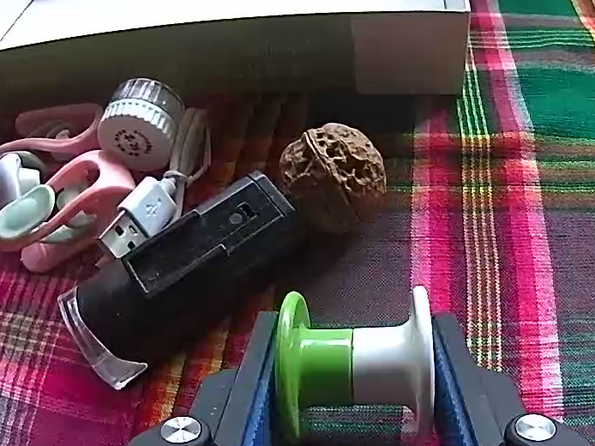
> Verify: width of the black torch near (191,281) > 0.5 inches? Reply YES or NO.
YES.
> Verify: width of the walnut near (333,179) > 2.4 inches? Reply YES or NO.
NO.
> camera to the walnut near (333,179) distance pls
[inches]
~5.3 inches.
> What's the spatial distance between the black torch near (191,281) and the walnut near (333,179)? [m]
~0.044 metres.
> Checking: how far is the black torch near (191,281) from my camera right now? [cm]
~12.1 centimetres.
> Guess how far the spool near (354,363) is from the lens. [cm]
~9.9 centimetres.
